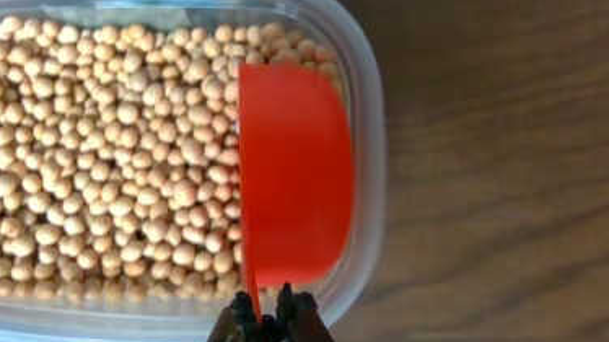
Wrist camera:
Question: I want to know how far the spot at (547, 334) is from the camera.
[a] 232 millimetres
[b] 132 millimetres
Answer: a

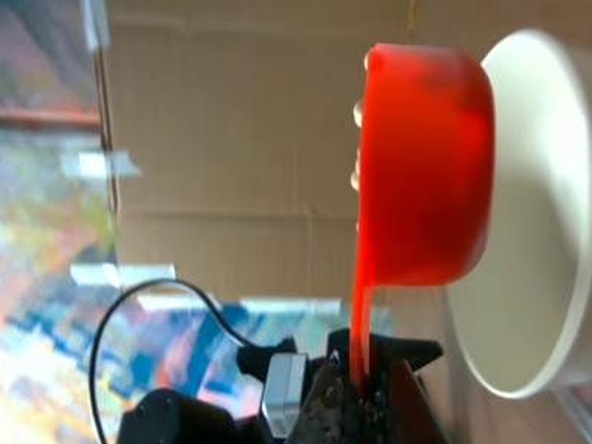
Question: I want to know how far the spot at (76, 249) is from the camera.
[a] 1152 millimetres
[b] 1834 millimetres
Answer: a

